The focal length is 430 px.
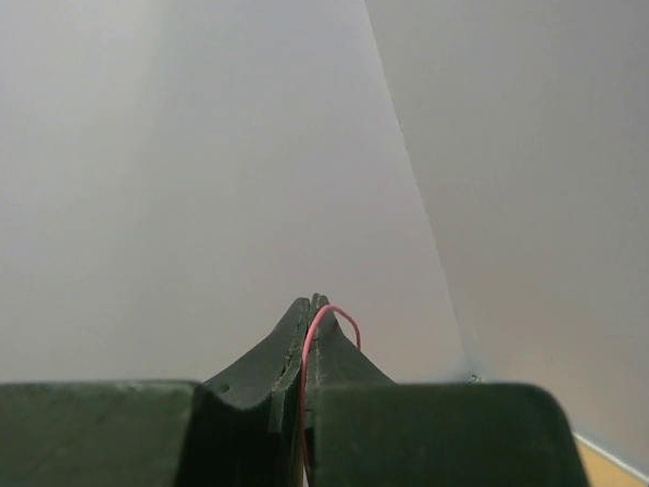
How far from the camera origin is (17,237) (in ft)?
1.770

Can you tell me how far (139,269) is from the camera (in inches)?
23.67

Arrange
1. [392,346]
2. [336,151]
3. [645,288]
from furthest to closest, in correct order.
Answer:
1. [392,346]
2. [336,151]
3. [645,288]

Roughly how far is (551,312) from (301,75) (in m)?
0.503

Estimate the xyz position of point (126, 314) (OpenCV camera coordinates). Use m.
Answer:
(-0.280, 0.101, 0.604)

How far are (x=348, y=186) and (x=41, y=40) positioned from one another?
0.452m

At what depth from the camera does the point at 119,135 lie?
0.566 meters

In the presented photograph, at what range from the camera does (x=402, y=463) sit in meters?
0.030

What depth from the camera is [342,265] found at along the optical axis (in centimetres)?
72.8

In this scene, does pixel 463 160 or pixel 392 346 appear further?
pixel 392 346

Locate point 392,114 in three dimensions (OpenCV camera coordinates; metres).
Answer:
(0.115, -0.216, 0.723)

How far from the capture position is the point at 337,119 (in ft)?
2.244

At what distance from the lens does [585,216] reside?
49.1 centimetres

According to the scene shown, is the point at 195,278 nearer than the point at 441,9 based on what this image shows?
No

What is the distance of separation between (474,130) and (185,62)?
0.405 m

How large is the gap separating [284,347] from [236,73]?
59.2 cm

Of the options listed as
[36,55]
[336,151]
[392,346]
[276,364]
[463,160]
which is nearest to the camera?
[276,364]

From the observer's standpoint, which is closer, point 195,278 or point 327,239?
point 195,278

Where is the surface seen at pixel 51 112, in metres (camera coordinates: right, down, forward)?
(-0.340, -0.163, 0.534)

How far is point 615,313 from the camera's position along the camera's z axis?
19.98 inches

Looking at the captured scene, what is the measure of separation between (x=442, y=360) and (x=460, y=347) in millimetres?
47

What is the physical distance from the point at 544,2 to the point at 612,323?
0.376 metres

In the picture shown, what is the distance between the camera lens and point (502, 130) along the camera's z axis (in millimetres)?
546
